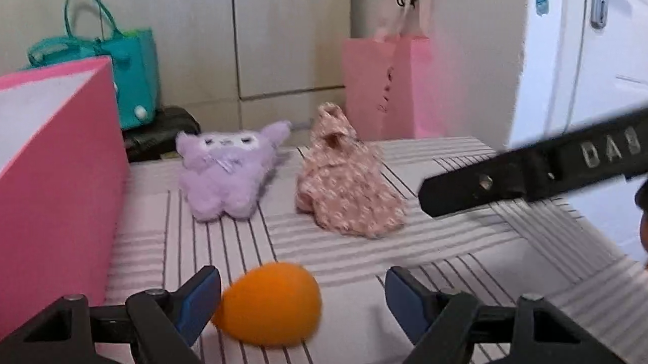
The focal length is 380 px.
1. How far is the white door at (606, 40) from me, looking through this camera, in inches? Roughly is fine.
19
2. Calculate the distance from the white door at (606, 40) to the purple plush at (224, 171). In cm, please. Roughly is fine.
72
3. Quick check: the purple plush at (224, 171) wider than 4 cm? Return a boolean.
True
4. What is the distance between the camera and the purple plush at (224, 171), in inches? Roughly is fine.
10
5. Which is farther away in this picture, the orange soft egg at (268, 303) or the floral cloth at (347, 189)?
floral cloth
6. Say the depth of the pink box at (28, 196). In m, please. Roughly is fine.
0.11
